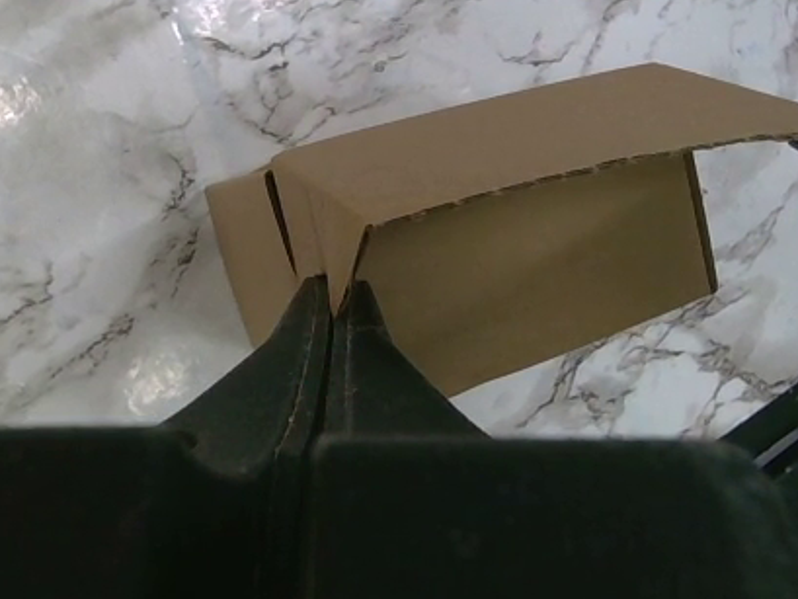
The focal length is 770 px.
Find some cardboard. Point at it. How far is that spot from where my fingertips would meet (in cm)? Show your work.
Where the fingertips would meet: at (339, 299), depth ~ 14.9 cm
Cardboard: at (519, 227), depth ~ 18.1 cm
Ahead = object depth - fingertip depth = 18.1 - 14.9 = 3.2 cm
Right of the fingertips ~ 4.1 cm
Down from the fingertips ~ -1.3 cm
Straight-line distance = sqrt(ahead**2 + right**2 + down**2) = sqrt(3.2**2 + 4.1**2 + (-1.3)**2) = 5.4 cm
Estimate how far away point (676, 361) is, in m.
0.332
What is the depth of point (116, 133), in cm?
24.8
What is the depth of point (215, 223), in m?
0.256
